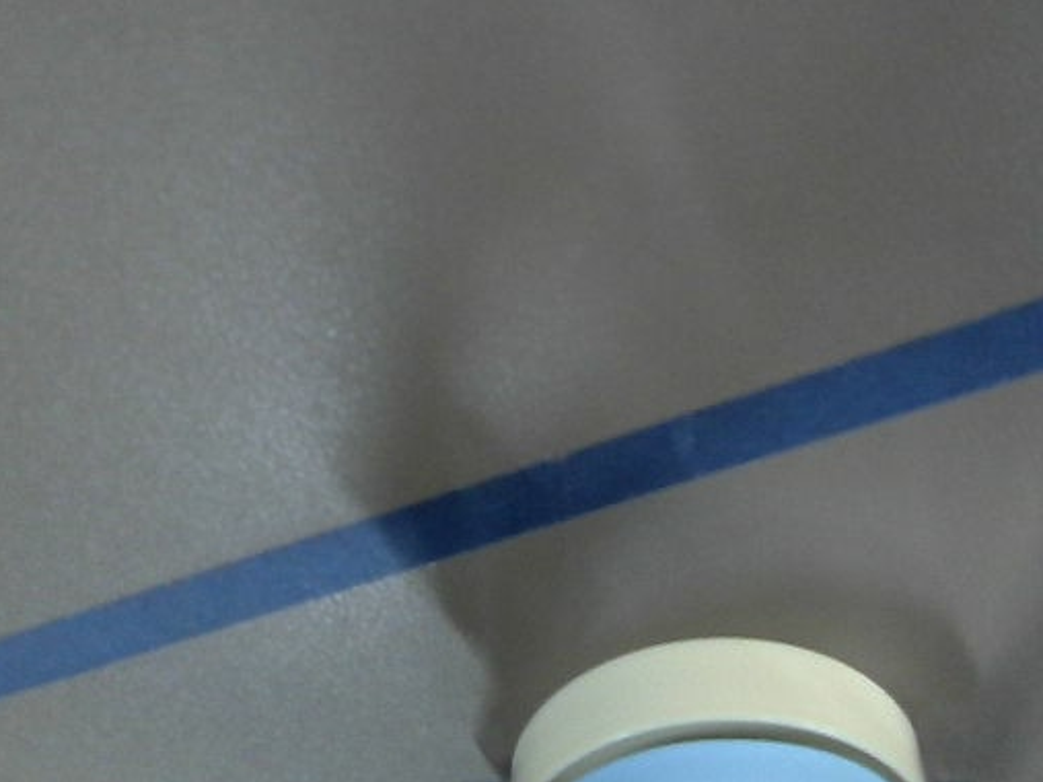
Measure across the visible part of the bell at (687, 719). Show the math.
True span ≈ 5.7 cm
Edges: (529, 719), (908, 719)
Span in pixels = 908 - 529 = 379 px
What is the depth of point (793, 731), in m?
0.131
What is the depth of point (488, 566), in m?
0.144
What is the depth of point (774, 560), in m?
0.143
